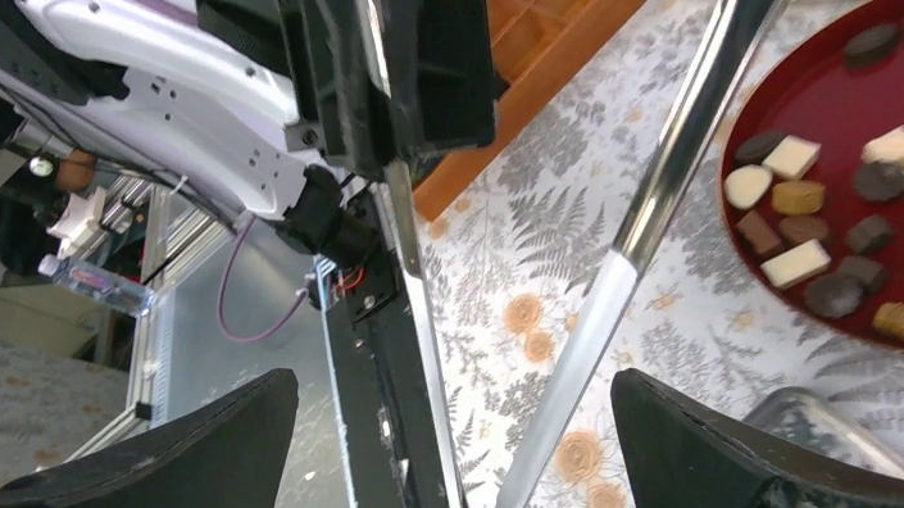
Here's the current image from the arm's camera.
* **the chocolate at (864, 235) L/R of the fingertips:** right
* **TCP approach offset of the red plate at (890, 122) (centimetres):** 27.9
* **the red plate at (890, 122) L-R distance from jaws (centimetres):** 31.4 right
